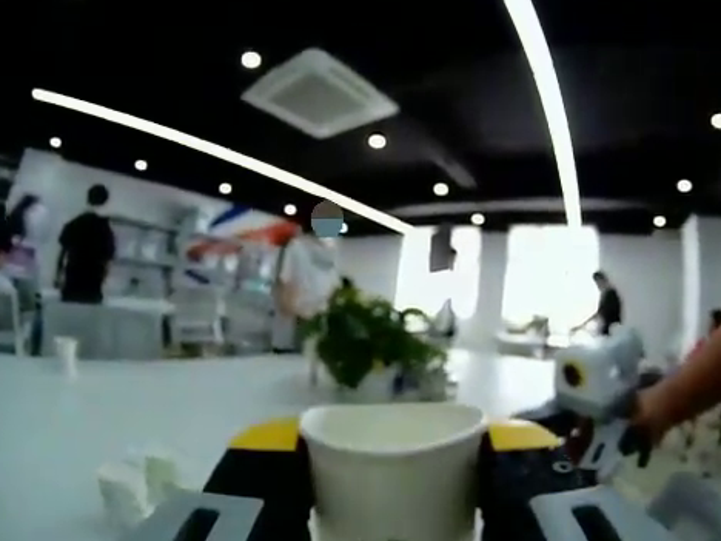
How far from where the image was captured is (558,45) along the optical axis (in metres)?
1.542

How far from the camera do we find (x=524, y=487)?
61 millimetres

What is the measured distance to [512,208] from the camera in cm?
450.8

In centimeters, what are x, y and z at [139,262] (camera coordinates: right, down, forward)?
(-333.2, -14.4, 412.3)

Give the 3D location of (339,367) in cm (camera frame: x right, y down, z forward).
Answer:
(-5.4, 24.4, 80.6)

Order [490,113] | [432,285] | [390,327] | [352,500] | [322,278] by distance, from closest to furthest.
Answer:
[352,500] → [390,327] → [322,278] → [490,113] → [432,285]

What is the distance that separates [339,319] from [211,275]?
492.3cm

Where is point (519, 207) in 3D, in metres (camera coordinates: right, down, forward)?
(2.312, -0.943, 4.343)

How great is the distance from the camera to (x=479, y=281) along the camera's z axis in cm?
518.3

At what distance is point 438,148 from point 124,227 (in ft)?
14.738

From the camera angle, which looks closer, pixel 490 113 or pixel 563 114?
pixel 563 114

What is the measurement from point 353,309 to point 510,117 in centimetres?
269.4

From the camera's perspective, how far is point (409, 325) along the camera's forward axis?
0.833 m

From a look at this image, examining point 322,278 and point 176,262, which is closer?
point 322,278

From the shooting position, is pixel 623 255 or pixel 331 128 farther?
pixel 623 255

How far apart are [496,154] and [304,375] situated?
10.882 ft

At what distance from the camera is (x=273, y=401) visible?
2.543 feet

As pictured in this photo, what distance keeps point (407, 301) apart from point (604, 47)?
5.036 m

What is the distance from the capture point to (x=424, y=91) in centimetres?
247.3

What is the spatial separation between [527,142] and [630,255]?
285.0cm

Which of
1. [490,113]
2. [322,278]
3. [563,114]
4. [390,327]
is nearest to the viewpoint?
[390,327]

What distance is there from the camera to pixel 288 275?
1.577m

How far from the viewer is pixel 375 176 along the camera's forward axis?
4648mm
